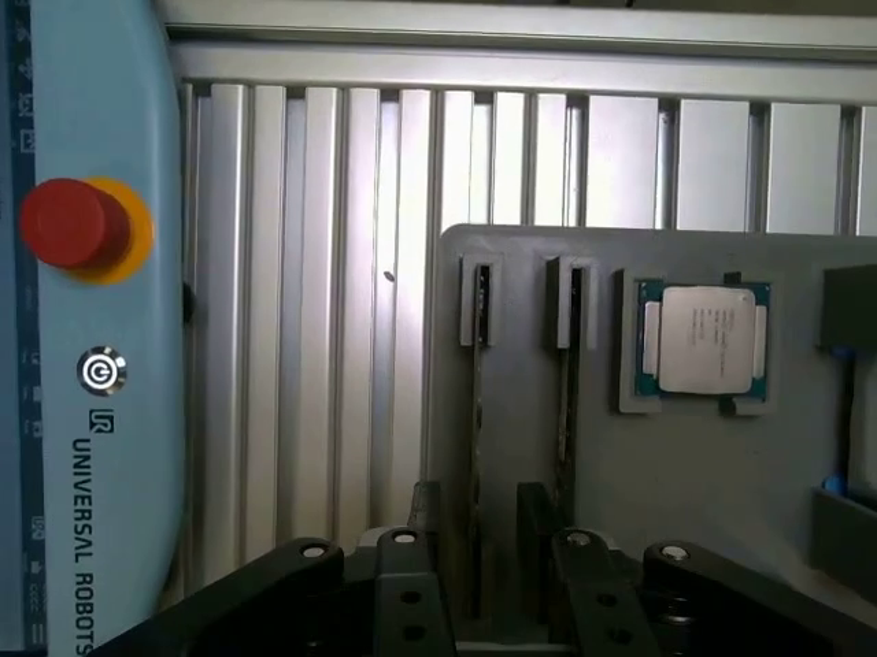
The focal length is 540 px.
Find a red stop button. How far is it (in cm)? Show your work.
Location: (74, 225)
Edge pixels: (75, 179), (75, 268)
Size in the image = 268 - 179 = 89 px
True size ≈ 2.8 cm
Distance from the camera = focal length · true size / size in the image = 540 · 2.8 / 89 = 17.0 cm
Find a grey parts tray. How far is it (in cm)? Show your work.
Location: (717, 475)
Edge pixels: (431, 415), (838, 427)
Size in the image = √((838 - 431)² + (427 - 415)²) = 407 px
True size ≈ 17.2 cm
Distance from the camera = focal length · true size / size in the image = 540 · 17.2 / 407 = 22.8 cm
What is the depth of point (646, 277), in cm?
21.6
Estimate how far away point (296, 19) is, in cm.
22.7
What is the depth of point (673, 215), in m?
0.232
